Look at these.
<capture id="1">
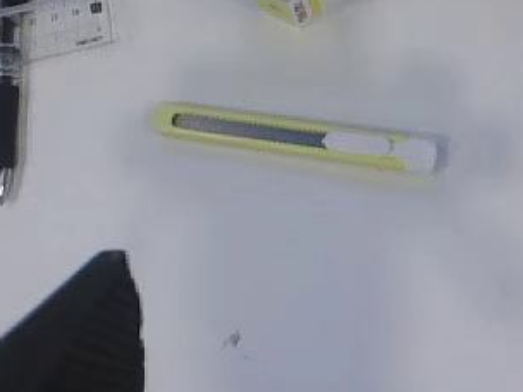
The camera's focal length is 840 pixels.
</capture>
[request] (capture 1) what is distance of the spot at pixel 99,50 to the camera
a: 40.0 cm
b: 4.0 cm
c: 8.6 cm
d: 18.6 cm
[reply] a: 40.0 cm
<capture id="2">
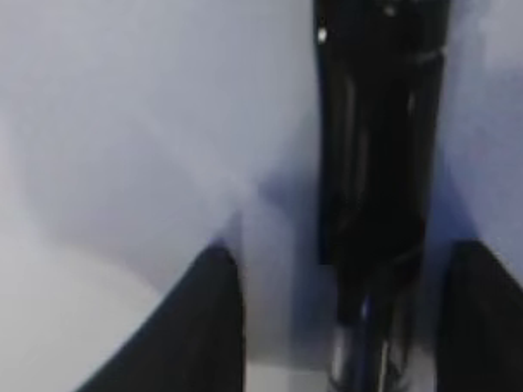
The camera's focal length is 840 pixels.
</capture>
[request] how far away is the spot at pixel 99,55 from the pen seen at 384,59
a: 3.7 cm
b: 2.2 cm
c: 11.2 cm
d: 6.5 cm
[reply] a: 3.7 cm
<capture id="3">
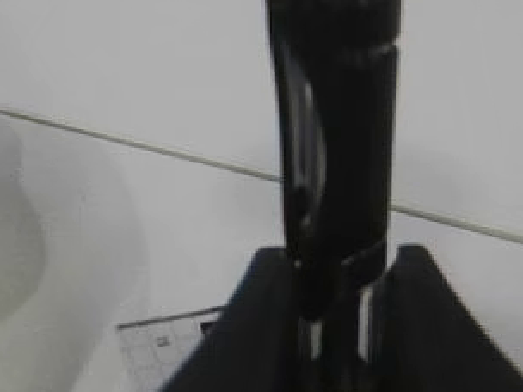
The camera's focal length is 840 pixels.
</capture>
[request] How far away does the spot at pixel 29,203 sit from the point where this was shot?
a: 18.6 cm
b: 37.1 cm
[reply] b: 37.1 cm
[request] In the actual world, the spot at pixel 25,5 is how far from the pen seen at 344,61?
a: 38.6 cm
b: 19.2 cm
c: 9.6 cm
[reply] a: 38.6 cm
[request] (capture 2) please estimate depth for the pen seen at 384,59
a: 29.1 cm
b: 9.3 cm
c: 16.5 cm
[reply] b: 9.3 cm
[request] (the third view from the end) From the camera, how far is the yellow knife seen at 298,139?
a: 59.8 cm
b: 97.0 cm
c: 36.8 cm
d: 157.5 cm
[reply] c: 36.8 cm
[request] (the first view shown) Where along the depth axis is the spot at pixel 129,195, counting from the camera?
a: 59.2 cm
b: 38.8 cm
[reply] b: 38.8 cm
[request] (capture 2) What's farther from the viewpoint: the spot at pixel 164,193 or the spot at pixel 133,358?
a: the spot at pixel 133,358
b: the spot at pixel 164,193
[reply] b: the spot at pixel 164,193
